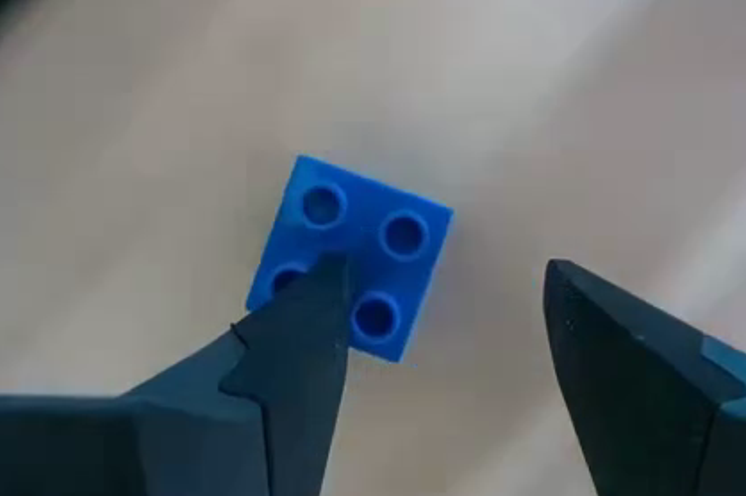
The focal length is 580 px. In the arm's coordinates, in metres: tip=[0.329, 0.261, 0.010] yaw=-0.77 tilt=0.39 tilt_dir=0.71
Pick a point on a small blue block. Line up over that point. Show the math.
Small blue block: at (347, 214)
Where the gripper would land: (439, 284)
Gap right in the image ≈ -0.018 m
Gap up in the image ≈ 0.016 m
Image right, in the arm's axes = (cos(yaw), sin(yaw)) = (cos(-0.77), sin(-0.77)) = (0.718, -0.696)
Image up, in the arm's axes = (-sin(yaw), cos(yaw)) = (0.696, 0.718)
Move = gap right * image right + gap up * image up = -0.018 * (0.718, -0.696) + 0.016 * (0.696, 0.718) = (-0.002, 0.024) m
Target = tip + move = (0.329, 0.261) + (-0.002, 0.024) = (0.327, 0.285) m
Distance to move = sqrt((-0.002)^2 + 0.024^2) = 0.024 m
Lined up before moving (within 0.02 m)? 0.024 >= 0.02, so no
